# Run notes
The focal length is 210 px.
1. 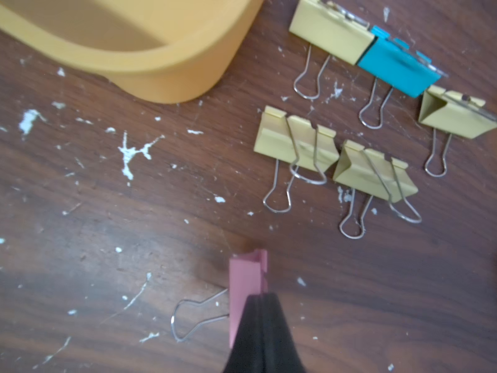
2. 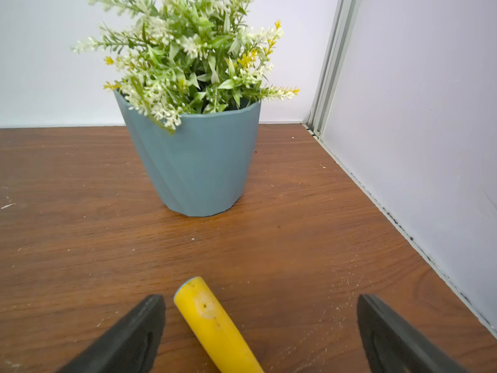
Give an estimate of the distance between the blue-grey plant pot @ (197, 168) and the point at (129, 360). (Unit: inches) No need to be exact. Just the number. 6
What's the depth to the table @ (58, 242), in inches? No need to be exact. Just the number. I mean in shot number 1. 5
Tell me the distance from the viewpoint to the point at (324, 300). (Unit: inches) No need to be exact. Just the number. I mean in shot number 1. 6
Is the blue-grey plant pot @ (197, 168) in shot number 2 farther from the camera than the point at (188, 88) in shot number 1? Yep.
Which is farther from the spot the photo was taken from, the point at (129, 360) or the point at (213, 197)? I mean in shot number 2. point at (213, 197)
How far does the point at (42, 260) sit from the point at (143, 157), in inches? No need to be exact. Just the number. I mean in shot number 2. 5
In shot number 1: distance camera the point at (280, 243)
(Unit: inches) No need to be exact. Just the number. 6
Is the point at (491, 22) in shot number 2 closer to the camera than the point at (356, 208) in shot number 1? Nope.
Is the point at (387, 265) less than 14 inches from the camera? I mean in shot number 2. Yep.
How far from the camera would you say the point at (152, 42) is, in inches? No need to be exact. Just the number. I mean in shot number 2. 6
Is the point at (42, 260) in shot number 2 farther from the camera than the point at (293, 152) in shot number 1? Yep.
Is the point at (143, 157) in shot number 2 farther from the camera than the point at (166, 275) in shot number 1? Yep.
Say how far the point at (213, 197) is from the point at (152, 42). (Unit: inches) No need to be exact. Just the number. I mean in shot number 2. 5
